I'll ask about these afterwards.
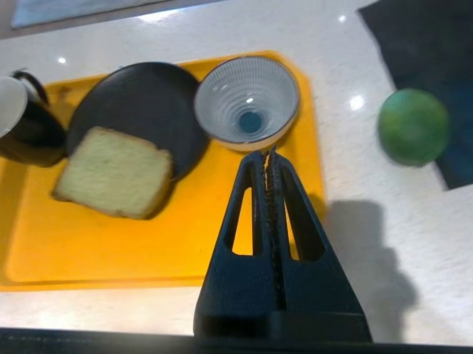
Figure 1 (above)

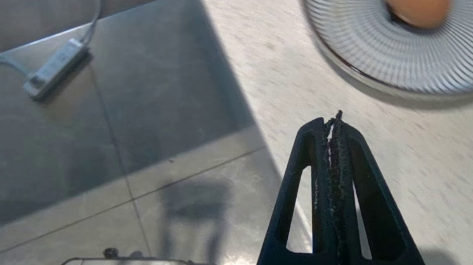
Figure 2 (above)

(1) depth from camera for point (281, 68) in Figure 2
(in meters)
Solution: 0.302
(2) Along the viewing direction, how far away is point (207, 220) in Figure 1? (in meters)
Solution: 0.364
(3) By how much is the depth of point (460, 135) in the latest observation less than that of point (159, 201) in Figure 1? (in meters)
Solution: 0.093
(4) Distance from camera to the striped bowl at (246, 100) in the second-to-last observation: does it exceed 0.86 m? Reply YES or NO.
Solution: NO
